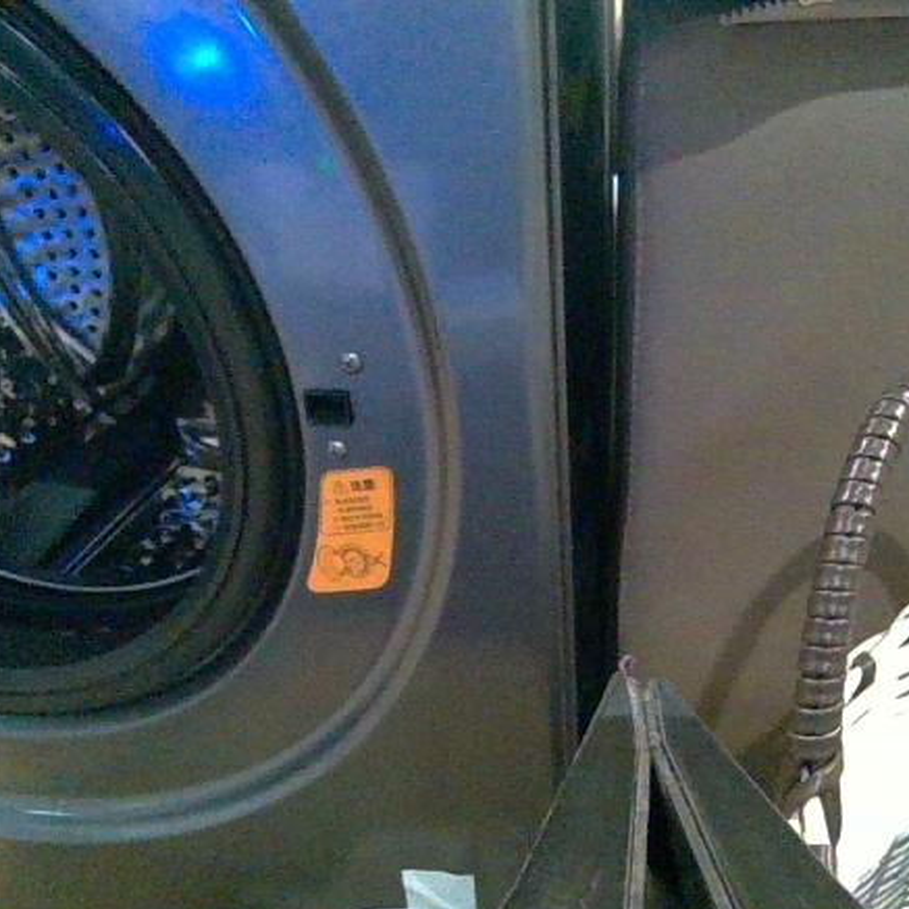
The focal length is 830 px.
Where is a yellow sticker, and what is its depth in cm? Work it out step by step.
Location: (356, 500)
Opposite edges: (319, 530), (394, 530)
Apparent size = 394 - 319 = 75 px
True size ≈ 3.3 cm
Depth = focal length × true size / apparent size = 830 × 3.3 / 75 = 36.5 cm
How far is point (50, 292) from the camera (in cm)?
78.0
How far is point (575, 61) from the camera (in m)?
0.271
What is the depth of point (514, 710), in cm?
38.0
